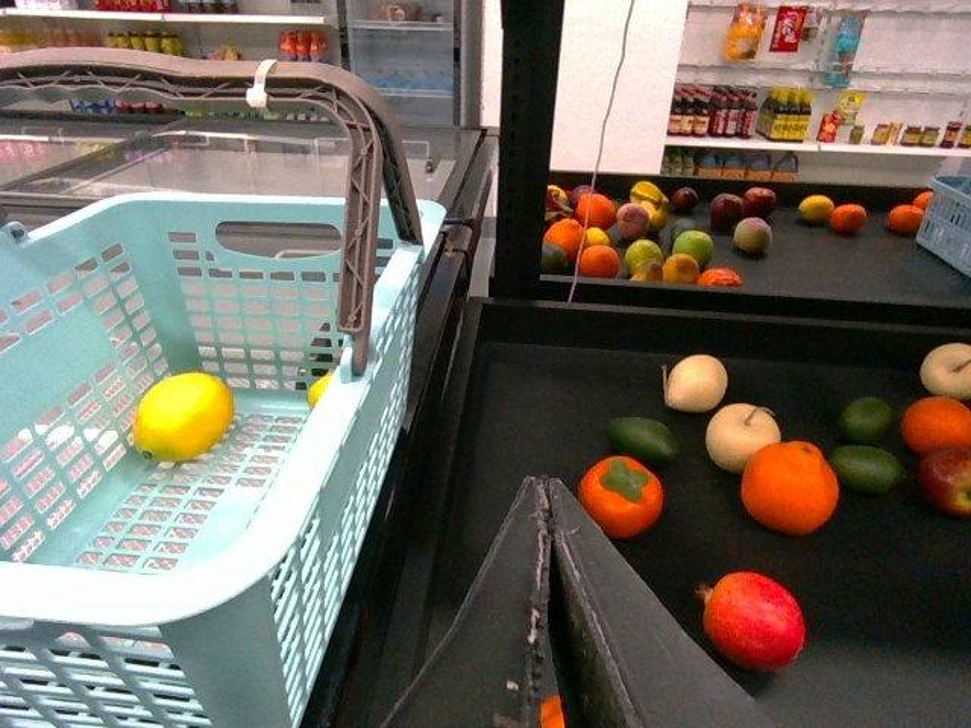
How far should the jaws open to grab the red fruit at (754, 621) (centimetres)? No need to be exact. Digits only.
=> 8
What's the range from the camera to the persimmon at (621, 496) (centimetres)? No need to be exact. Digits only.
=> 62
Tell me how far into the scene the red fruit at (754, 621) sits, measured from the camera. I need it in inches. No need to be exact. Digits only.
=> 20
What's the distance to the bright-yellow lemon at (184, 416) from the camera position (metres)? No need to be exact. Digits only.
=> 0.46
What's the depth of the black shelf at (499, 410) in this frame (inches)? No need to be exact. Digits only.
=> 33
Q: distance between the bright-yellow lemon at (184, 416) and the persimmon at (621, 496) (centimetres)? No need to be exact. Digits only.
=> 41
